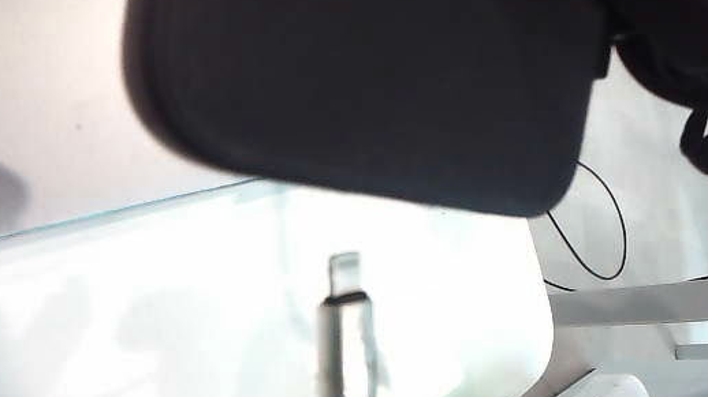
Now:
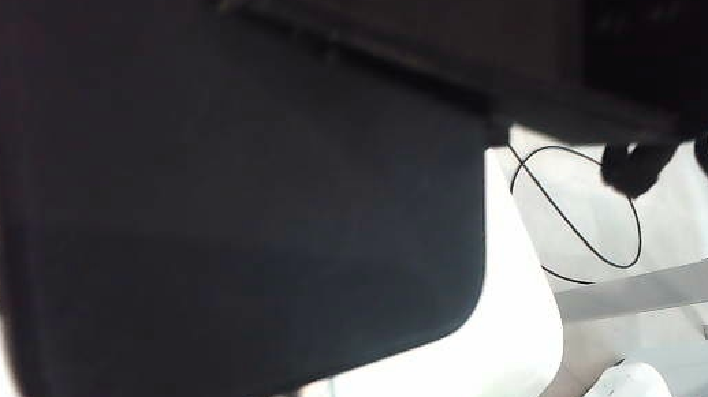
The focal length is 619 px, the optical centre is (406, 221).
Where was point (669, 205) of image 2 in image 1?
[657, 223]
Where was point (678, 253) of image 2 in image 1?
[660, 271]
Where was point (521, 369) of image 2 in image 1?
[509, 366]
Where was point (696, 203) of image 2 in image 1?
[683, 225]
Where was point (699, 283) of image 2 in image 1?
[683, 303]
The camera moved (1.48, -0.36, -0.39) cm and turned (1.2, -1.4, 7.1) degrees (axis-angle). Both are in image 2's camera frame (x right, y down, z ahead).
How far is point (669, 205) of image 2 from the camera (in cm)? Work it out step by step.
Same point in image 1: (657, 223)
Lens distortion: small
Corrected for the turn = (657, 223) rotated by (-1.2, 1.4, -7.1) degrees = (674, 204)
Parallax in x = 674 − 669 = 5 px, too small to triangulate
Depth by eye ≈ 224.4 cm
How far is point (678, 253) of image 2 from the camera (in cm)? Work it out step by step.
Same point in image 1: (660, 271)
Lens distortion: small
Corrected for the turn = (660, 271) rotated by (-1.2, 1.4, -7.1) degrees = (683, 252)
Parallax in x = 683 − 678 = 5 px, too small to triangulate
Depth by eye ≈ 219.2 cm
